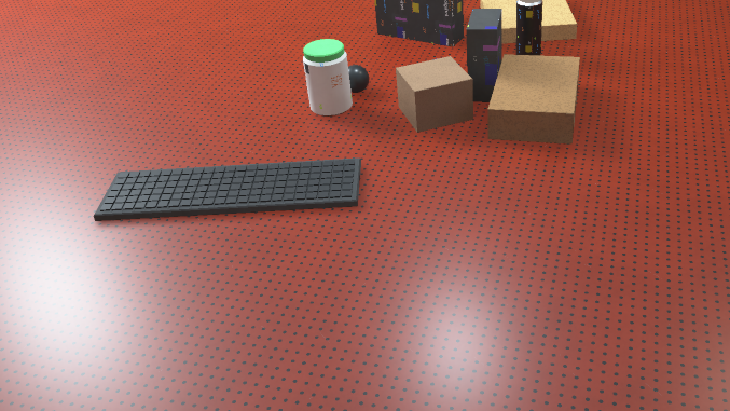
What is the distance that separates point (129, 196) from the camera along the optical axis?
4.329 feet

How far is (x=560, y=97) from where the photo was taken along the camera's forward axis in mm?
1364

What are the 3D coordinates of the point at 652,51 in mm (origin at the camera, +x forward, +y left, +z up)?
(1618, -617, 330)

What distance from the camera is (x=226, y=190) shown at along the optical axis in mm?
1309

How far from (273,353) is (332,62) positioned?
25.01 inches

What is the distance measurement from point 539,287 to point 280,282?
369mm

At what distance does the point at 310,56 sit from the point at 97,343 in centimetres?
65.4

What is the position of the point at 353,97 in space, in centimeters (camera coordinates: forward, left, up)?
(157.1, 2.4, 22.0)

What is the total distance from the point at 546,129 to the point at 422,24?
1.686 feet

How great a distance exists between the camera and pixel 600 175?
4.154ft

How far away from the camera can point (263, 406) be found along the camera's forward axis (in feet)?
3.106

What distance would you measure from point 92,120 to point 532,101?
0.882 meters

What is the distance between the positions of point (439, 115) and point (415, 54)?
1.090 ft

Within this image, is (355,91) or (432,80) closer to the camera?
(432,80)

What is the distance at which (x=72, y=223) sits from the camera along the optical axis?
1.301 meters

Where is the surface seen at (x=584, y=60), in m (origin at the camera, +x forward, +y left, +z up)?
(1.610, -0.467, 0.306)

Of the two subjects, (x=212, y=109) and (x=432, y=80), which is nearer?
(x=432, y=80)

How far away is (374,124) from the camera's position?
4.835ft

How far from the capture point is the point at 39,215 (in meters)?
1.332

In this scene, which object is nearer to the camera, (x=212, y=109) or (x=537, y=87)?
(x=537, y=87)

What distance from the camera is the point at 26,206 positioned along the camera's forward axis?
4.453ft
